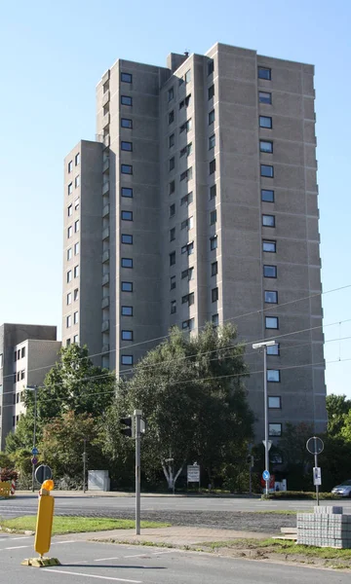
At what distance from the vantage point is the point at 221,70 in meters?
73.1

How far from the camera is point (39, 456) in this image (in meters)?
63.2

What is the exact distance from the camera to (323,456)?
63750mm

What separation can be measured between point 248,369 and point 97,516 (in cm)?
3562

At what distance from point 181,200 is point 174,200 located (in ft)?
7.42

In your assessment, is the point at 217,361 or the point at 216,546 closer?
the point at 216,546

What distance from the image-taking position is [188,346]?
60500 mm

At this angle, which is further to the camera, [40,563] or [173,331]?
[173,331]

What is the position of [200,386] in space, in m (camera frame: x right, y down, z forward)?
(1.74, 6.66, 57.31)

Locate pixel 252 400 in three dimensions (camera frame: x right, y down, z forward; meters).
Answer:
(6.44, 9.15, 68.88)

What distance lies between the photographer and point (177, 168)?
257ft

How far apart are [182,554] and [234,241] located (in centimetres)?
5533

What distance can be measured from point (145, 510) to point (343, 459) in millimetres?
38130

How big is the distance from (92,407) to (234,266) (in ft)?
57.9

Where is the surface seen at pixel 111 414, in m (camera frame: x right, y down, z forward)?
(-4.51, 8.63, 57.75)

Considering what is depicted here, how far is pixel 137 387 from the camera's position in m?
56.2

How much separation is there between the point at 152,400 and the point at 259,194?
2525 centimetres

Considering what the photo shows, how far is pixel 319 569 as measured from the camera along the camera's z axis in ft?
44.7

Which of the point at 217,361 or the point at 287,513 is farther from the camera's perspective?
the point at 217,361

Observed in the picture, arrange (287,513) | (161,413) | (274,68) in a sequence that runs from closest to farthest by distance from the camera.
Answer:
(287,513) → (161,413) → (274,68)

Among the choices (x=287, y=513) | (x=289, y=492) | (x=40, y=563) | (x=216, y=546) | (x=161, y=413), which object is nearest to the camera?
(x=40, y=563)

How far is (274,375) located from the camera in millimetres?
69438

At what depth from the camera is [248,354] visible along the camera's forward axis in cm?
6831
